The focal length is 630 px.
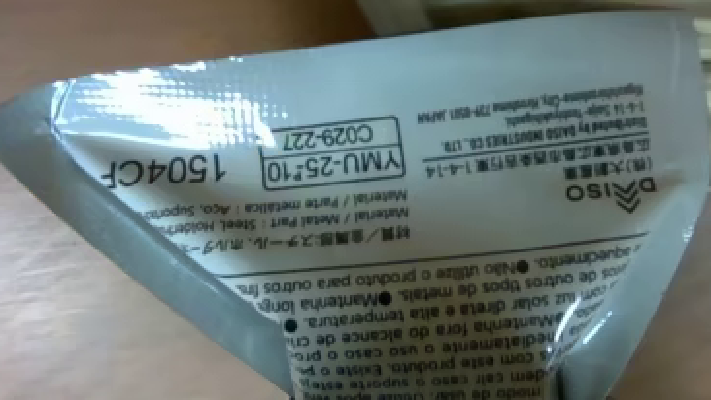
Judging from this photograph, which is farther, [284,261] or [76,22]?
[76,22]

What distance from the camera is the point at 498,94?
6.4 centimetres

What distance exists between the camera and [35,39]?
104 mm

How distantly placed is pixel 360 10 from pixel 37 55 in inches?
1.99

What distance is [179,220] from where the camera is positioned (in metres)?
0.068

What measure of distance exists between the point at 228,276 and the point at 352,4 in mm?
49

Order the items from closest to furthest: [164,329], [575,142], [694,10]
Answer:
[575,142] < [694,10] < [164,329]

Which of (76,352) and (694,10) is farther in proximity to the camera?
(76,352)

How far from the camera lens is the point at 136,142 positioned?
70mm

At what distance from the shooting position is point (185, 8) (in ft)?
0.327

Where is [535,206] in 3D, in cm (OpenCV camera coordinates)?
(1.9, 0.1, 6.4)

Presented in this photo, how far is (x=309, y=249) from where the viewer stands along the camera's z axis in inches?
2.64

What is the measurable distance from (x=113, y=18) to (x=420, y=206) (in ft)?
0.207

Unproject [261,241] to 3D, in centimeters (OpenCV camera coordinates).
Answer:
(-0.9, 0.4, 6.7)

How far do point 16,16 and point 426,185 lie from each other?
7.5 cm

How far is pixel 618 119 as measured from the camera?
0.063m

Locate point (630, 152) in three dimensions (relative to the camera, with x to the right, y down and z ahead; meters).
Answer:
(0.029, -0.005, 0.063)

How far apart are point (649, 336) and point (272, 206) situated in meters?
0.079

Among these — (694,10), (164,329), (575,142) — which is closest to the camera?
(575,142)

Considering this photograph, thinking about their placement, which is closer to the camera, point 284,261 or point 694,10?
point 284,261

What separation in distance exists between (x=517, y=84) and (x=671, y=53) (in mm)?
17

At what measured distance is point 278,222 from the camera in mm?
67

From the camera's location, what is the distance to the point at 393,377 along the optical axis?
7.0 centimetres
